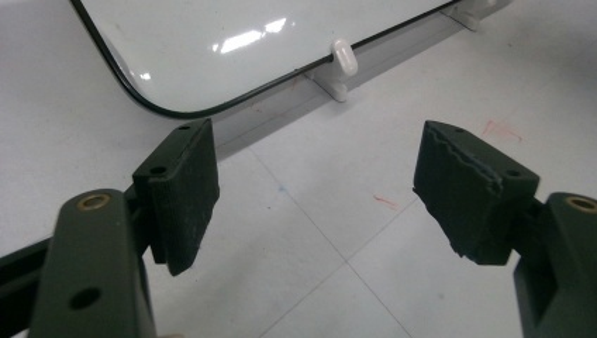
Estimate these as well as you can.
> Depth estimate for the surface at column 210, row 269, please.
About 14 centimetres.
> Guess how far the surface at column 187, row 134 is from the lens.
About 9 centimetres.
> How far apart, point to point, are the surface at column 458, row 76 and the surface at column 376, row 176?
About 13 centimetres.
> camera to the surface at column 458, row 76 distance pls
About 24 centimetres.
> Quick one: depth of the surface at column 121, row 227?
About 7 centimetres.
